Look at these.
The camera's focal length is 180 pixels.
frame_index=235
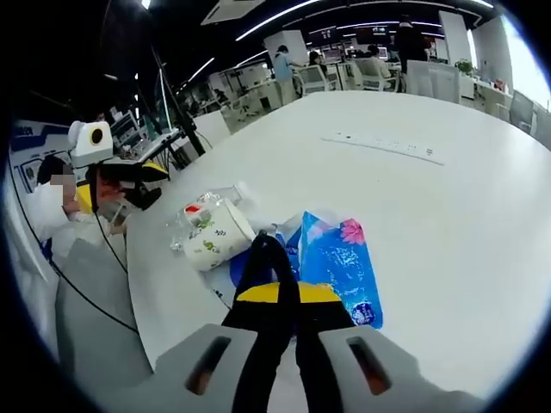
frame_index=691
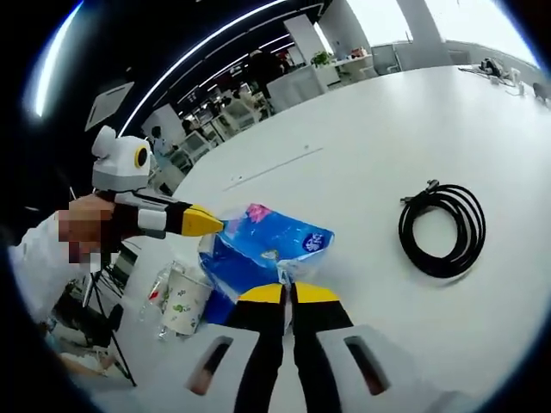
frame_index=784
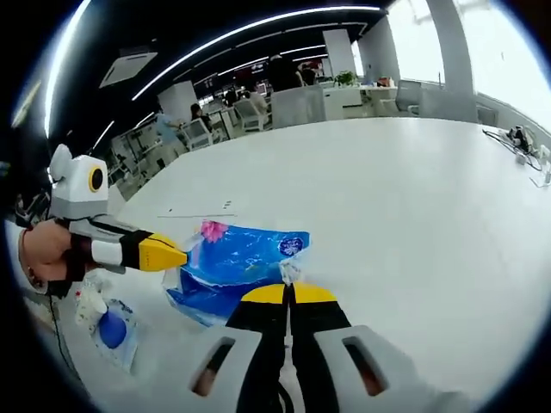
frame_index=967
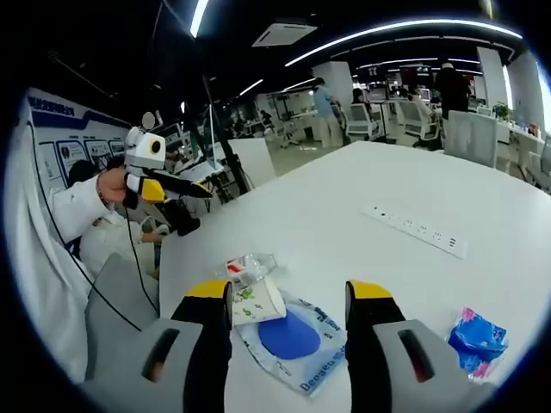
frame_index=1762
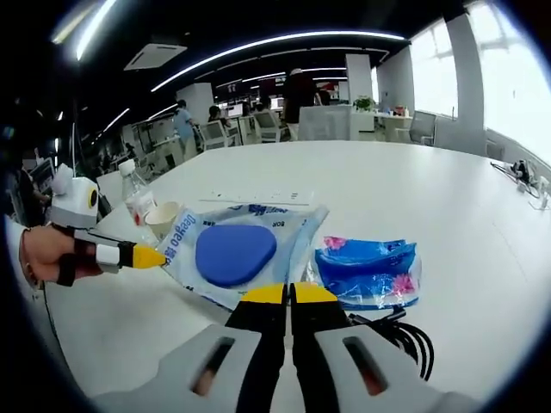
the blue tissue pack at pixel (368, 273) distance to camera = 189 mm.
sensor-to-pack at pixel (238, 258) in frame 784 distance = 152 mm.
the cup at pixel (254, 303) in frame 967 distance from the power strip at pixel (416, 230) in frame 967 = 364 mm.
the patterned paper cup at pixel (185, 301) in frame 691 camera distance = 178 mm.
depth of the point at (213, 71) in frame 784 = 4249 mm.
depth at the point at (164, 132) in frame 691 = 4540 mm.
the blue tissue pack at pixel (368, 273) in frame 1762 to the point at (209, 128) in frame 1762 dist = 3165 mm.
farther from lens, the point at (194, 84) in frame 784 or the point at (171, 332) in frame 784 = The point at (194, 84) in frame 784.
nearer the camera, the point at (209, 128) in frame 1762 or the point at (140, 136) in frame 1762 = The point at (209, 128) in frame 1762.
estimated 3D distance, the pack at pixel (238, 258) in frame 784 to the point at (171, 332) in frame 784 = 162 mm.
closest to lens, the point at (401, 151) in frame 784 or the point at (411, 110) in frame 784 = The point at (401, 151) in frame 784.
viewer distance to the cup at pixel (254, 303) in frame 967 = 229 mm.
